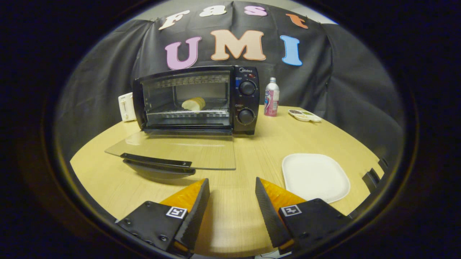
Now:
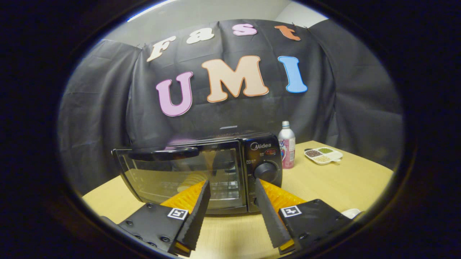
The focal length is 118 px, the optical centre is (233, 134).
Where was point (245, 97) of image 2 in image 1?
[244, 59]
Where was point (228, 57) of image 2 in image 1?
[235, 29]
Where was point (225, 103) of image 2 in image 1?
[226, 61]
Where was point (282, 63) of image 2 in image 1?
[283, 40]
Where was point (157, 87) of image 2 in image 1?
[166, 48]
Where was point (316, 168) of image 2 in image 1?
[296, 122]
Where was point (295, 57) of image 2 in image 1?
[297, 39]
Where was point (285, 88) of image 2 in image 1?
[281, 59]
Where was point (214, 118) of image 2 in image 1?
hidden
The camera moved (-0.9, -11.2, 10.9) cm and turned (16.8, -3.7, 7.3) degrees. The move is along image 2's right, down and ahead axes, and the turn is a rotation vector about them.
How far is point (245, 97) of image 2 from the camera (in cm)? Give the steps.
Same point in image 1: (244, 59)
Lens distortion: too large to triangulate
Depth ≈ 62.0 cm
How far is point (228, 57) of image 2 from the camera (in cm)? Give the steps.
Same point in image 1: (235, 29)
Lens distortion: too large to triangulate
Depth ≈ 57.5 cm
